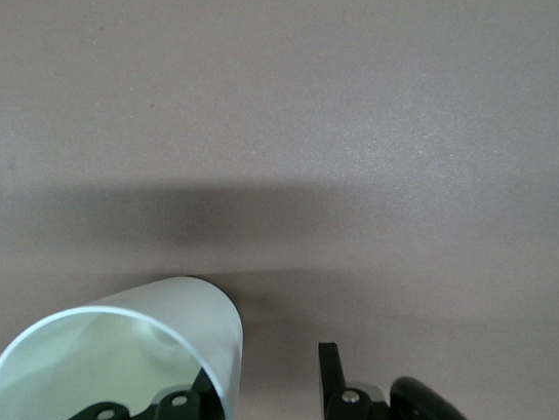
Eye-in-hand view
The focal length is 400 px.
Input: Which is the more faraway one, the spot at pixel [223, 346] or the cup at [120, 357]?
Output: the cup at [120, 357]
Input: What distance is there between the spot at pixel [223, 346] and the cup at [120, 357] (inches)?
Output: 2.7 inches
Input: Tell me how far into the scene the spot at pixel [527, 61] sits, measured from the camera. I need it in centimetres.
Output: 17.7 centimetres
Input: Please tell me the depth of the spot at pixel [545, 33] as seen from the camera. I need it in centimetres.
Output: 17.6 centimetres
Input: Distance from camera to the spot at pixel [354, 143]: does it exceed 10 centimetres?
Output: yes
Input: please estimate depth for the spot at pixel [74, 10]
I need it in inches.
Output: 7.5 inches
